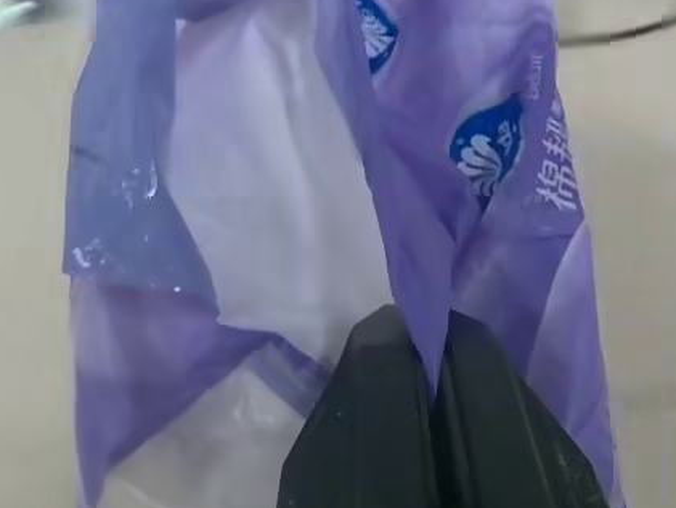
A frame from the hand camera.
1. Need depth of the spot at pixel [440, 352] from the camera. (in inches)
2.9 inches.
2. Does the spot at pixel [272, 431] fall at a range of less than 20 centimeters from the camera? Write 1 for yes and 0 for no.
1
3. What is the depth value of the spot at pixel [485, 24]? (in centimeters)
13.6 centimeters.
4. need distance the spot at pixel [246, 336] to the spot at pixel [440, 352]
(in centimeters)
4.1 centimeters.
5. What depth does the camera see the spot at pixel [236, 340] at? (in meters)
0.104 meters.
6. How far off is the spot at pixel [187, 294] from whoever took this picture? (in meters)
0.111 meters.
